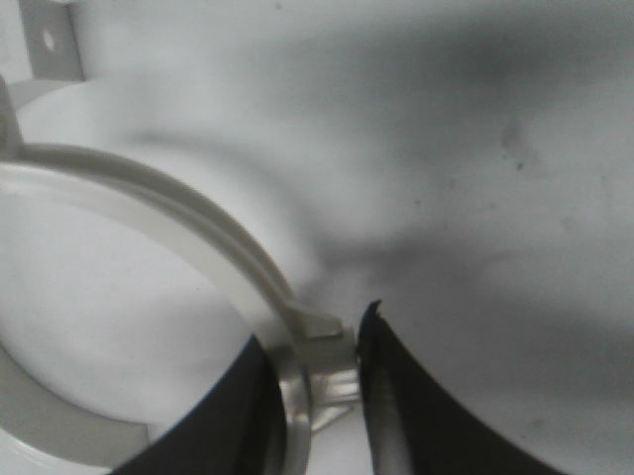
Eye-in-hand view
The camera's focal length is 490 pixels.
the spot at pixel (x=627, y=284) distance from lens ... 13.5cm
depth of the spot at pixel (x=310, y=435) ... 10.9cm
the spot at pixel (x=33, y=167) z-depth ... 9.3cm
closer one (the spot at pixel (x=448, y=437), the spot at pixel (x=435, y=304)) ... The spot at pixel (x=448, y=437)
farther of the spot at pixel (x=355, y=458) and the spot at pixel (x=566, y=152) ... The spot at pixel (x=355, y=458)
